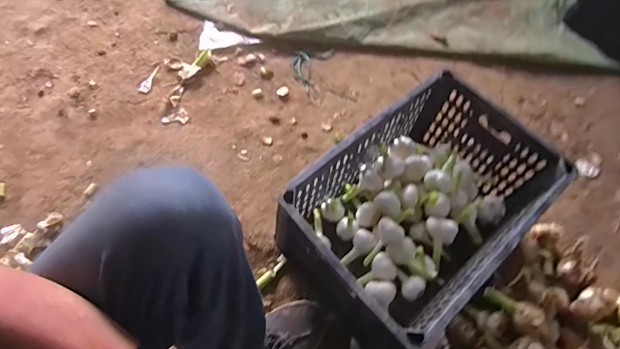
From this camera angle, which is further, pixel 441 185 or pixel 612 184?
pixel 612 184

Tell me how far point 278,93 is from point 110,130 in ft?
1.39

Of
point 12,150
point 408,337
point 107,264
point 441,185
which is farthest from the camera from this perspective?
point 12,150

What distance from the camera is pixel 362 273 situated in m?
0.74

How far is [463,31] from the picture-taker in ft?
3.81

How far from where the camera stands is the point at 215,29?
110.0 cm

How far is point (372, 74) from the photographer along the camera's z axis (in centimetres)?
105.9

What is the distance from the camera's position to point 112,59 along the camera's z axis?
1037 millimetres

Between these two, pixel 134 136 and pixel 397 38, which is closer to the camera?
pixel 134 136

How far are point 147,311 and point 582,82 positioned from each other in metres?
1.29

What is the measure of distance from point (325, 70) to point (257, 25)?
0.844 ft

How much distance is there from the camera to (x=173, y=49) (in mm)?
1058

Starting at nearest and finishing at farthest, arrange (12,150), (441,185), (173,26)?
(441,185)
(12,150)
(173,26)

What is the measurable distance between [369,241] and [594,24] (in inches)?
42.54

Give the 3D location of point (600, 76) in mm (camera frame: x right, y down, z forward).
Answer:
(857, -292, 1161)

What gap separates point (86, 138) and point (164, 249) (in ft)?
2.40

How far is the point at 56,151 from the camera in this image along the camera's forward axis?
89.1cm

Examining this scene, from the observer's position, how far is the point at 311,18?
113.9 cm

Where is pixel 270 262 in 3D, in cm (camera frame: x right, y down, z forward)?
(-8.2, 17.8, 78.5)

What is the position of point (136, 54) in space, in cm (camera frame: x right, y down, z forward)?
(-48.3, -33.3, 104.9)

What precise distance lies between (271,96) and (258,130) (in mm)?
115

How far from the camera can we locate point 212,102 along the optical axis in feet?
3.19
